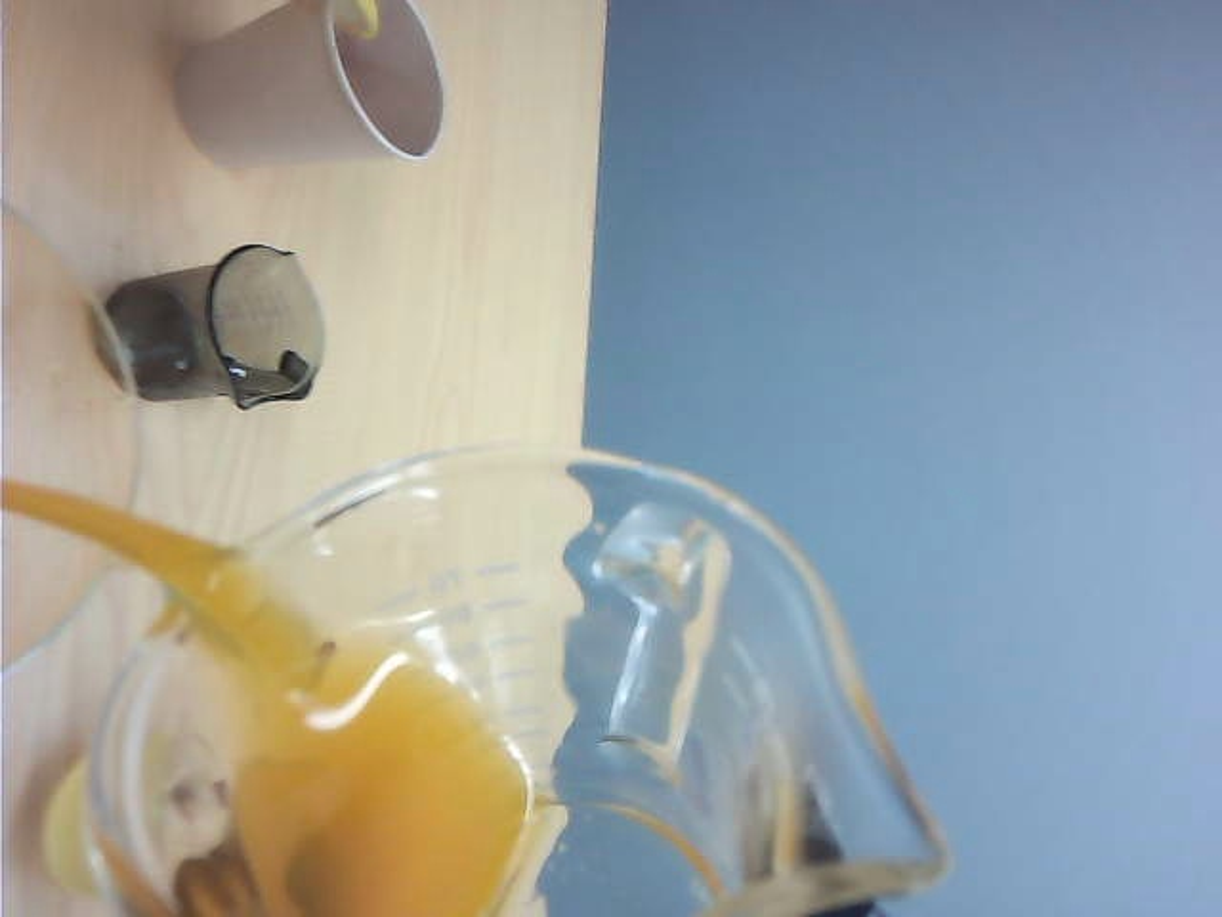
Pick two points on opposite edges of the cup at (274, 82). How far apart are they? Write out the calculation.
Real size ≈ 11.0 cm
Opposite edges: (176, 87), (439, 75)
Size in the image = √((439 - 176)² + (87 - 75)²) = 263 px
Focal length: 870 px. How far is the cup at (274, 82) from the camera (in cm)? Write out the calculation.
Distance from the camera = focal length · real size / size in the image = 870 · 11.0 / 263 = 36.4 cm
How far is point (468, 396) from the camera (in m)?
0.573
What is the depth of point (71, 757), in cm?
31.5
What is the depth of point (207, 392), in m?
0.334
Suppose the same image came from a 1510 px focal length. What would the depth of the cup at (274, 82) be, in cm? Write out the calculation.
Distance from the camera = focal length · real size / size in the image = 1510 · 11.0 / 263 = 63.2 cm
